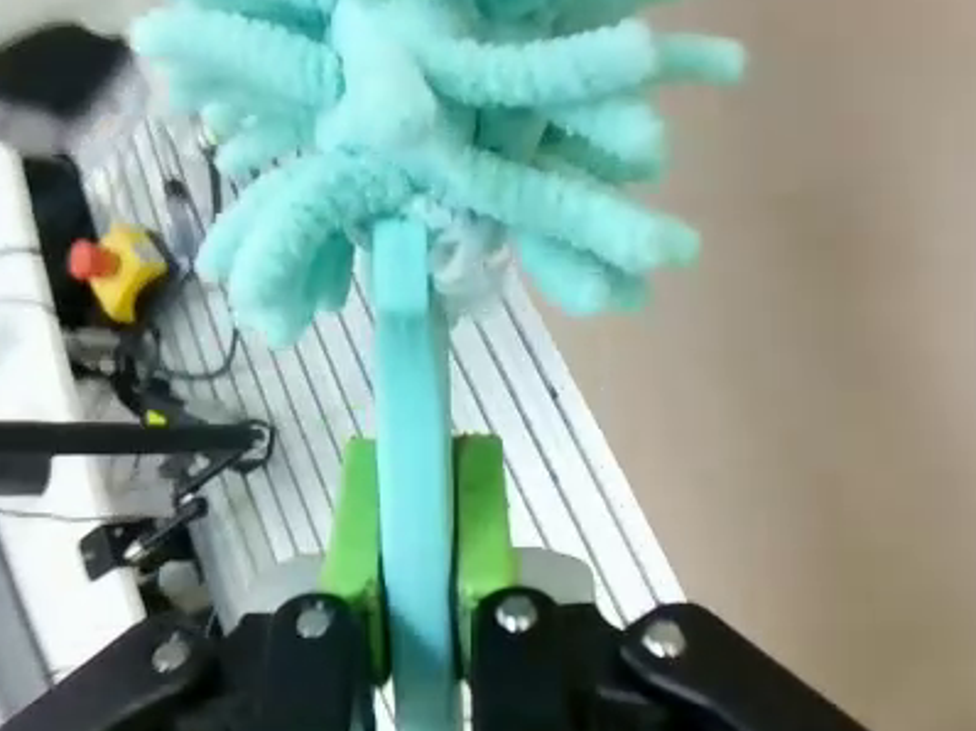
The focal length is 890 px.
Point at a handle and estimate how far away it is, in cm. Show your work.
Position in the image: (413, 381)
Edges: (377, 523), (456, 519)
Apparent size = √((456 - 377)² + (523 - 519)²) = 79 px
Physical size ≈ 1.0 cm
Depth = focal length × physical size / apparent size = 890 × 1.0 / 79 = 11.3 cm
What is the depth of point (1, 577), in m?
0.89
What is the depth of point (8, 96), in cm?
224.7
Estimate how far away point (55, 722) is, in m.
0.09
